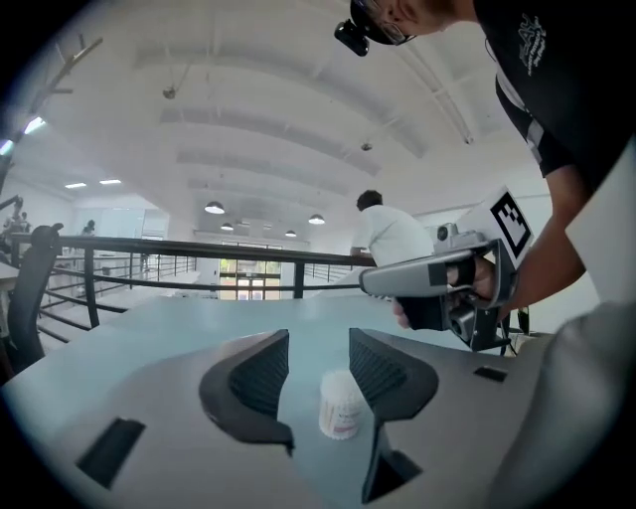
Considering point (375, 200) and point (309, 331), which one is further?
point (375, 200)

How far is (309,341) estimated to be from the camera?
1.276 feet

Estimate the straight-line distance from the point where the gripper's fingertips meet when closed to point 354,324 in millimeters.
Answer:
469

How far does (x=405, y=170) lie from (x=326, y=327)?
13.487 ft

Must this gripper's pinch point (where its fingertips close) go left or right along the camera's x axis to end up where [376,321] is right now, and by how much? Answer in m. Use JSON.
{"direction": "right", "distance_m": 0.218}

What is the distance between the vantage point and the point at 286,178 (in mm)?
4202

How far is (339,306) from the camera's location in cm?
73.6

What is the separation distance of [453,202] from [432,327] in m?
3.505

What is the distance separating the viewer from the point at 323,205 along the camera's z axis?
5.829 m

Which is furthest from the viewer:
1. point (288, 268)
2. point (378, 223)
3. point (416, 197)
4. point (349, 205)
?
point (288, 268)

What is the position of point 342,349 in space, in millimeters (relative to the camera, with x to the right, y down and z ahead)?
(61, 247, 349)

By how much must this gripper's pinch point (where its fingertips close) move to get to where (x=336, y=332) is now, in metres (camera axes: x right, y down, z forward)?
(0.049, 0.200, 0.341)

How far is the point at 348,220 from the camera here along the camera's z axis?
208.42 inches

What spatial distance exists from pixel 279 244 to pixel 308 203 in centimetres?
230.4

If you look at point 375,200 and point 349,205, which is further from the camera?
point 349,205

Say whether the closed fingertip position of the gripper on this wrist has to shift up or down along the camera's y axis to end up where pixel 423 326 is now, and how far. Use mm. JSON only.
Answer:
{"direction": "down", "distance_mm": 32}

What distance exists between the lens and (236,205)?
5.304 m

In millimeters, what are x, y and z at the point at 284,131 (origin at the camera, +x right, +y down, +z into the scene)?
(-746, -2698, 2724)

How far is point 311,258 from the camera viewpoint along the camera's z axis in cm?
101.4

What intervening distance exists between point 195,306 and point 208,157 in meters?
4.584

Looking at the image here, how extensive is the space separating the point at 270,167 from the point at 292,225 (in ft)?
9.914

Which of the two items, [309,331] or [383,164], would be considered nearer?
[309,331]

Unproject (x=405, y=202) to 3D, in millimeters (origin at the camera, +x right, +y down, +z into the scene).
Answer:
(2144, -1281, 3289)

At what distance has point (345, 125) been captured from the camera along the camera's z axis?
8.272 feet

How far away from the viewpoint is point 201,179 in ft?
12.394

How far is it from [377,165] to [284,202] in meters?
3.410

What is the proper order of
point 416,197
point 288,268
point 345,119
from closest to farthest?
point 345,119 < point 416,197 < point 288,268
